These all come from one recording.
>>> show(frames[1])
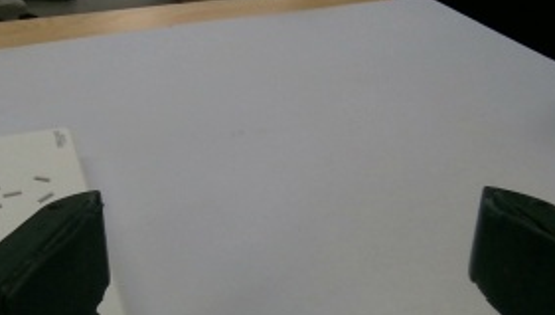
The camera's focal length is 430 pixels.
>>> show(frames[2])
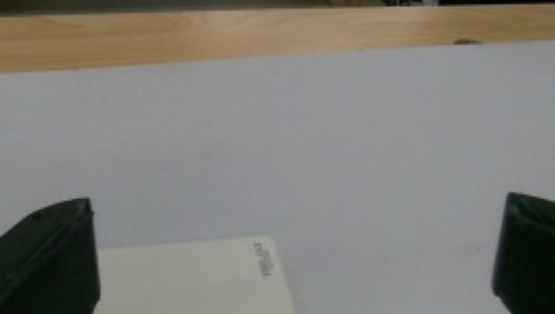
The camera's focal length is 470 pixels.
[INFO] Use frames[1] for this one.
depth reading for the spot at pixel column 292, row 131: 32.5 centimeters
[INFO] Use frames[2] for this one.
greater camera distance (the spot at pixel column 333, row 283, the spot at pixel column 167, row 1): The spot at pixel column 167, row 1
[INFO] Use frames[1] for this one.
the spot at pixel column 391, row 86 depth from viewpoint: 41.0 centimeters
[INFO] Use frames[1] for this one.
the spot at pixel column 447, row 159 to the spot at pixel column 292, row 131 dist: 11.8 centimeters
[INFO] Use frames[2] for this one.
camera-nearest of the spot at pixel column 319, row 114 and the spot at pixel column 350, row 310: The spot at pixel column 350, row 310
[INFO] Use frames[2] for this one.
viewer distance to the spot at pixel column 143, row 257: 16.7 centimeters
